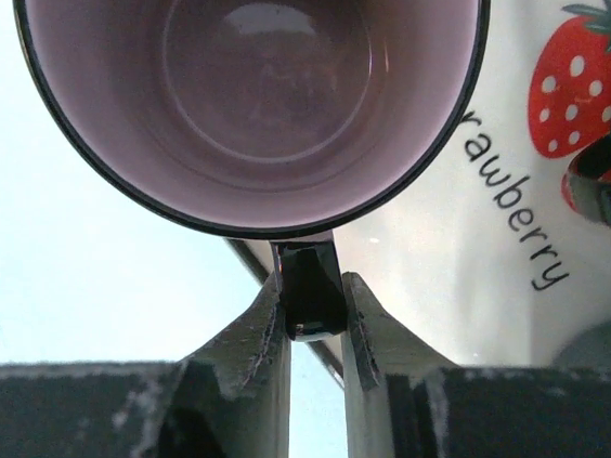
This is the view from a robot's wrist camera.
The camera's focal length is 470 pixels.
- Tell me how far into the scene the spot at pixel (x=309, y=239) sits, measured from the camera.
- 0.127 m from the camera.
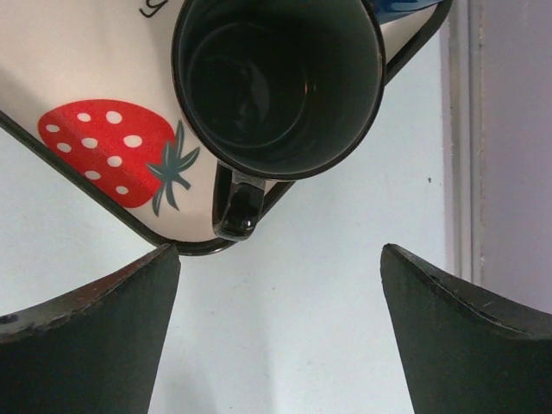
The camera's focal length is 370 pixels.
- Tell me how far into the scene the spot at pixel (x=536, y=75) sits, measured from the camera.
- 0.279 m from the camera.
